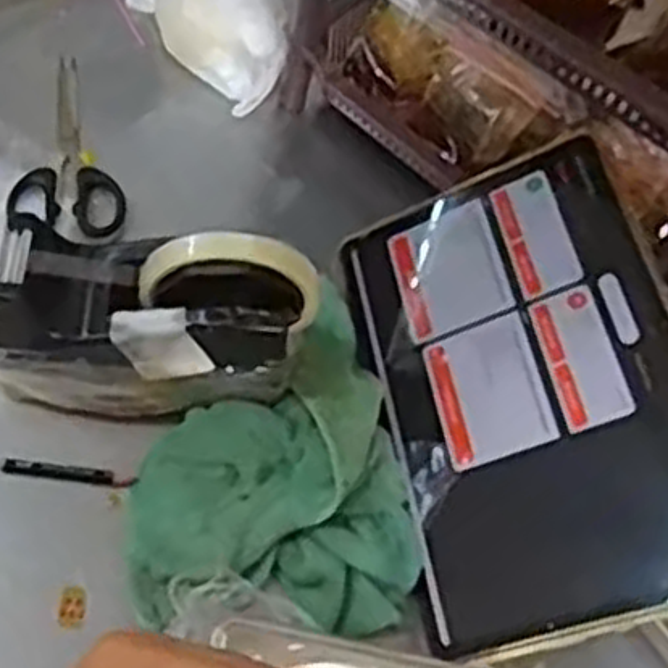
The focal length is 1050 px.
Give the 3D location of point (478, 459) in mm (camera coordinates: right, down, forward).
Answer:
(73, 63, 570)

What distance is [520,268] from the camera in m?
0.596

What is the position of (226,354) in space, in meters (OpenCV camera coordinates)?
(-0.055, 0.010, 0.535)

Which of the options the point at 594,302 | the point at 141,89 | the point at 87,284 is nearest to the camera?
the point at 87,284

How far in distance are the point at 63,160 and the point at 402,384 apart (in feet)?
0.848

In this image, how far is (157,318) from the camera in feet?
1.682

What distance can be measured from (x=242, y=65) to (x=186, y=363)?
267 millimetres

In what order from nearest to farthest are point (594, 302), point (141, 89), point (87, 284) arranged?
point (87, 284), point (594, 302), point (141, 89)

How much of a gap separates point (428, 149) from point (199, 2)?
0.185m

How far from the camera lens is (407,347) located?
612mm

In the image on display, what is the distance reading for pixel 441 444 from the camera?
0.584 m

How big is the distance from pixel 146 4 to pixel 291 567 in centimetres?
41.6

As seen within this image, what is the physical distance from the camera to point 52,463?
570mm

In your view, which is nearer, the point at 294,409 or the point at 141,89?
the point at 294,409

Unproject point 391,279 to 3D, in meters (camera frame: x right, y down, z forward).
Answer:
(0.033, -0.033, 0.634)

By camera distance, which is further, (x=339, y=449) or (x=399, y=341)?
(x=399, y=341)

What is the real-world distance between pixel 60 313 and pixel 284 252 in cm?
11.6

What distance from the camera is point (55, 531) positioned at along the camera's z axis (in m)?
0.555

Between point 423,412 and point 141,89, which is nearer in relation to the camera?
point 423,412

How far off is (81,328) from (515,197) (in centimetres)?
25.8

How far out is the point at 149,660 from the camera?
0.285m

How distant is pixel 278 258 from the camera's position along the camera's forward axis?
1.684 feet

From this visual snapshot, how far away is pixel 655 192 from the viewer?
2.109 ft
